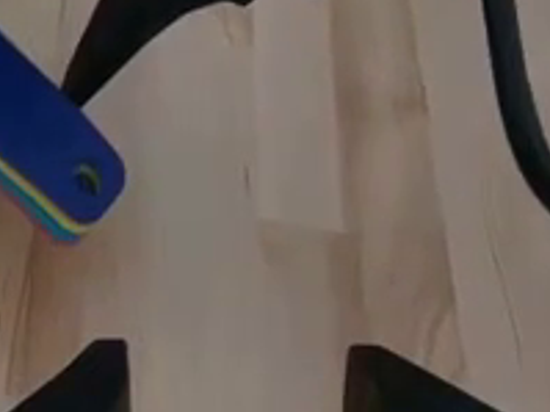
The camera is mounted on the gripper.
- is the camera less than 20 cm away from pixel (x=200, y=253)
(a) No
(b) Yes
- a
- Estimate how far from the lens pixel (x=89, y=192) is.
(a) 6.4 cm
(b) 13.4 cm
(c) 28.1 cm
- c
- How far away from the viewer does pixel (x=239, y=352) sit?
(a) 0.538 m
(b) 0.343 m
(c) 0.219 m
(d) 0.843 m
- b
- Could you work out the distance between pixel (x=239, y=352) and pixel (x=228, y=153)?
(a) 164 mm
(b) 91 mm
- b
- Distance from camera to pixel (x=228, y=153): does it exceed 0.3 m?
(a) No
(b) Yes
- b
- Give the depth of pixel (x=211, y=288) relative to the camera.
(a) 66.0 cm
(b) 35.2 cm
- b
